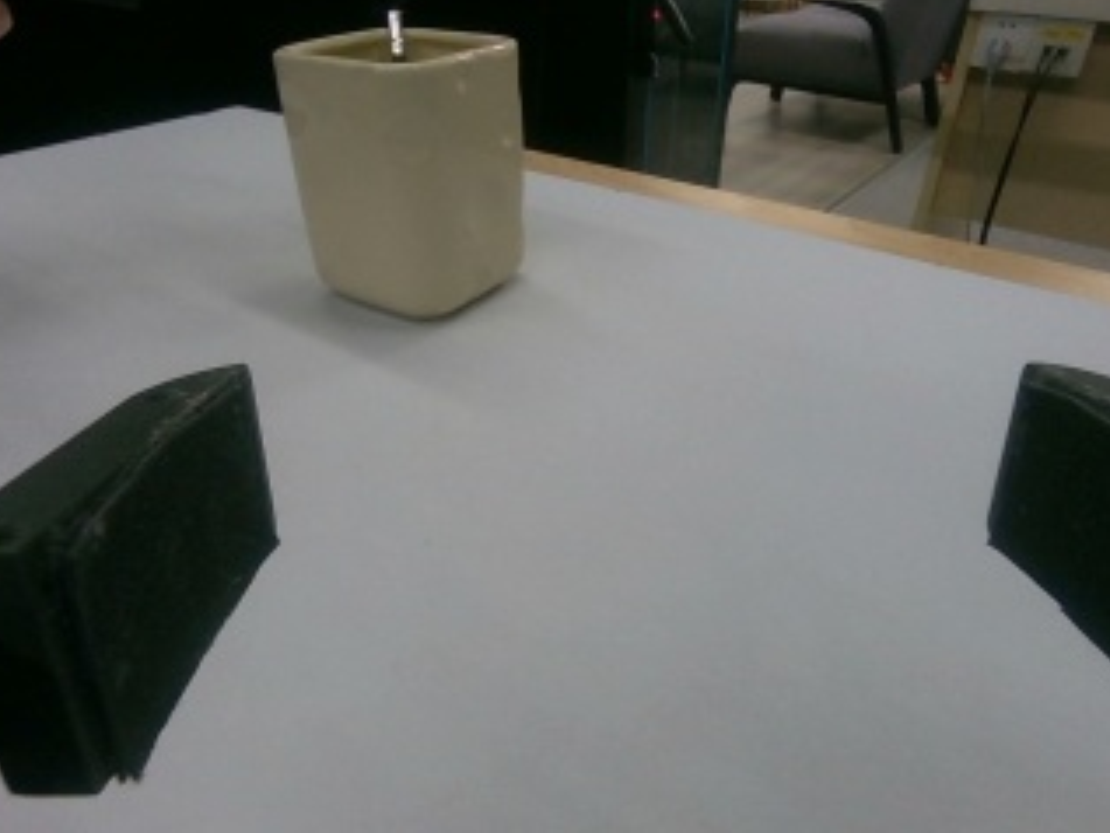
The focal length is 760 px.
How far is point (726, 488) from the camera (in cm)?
25.0
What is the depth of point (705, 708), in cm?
18.1
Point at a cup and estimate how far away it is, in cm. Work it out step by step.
Location: (404, 124)
Endpoints: (396, 62), (411, 317)
Size in the image = √((411 - 396)² + (317 - 62)²) = 255 px
Physical size ≈ 10.4 cm
Distance = focal length · physical size / size in the image = 760 · 10.4 / 255 = 31.0 cm
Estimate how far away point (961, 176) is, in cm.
145.0
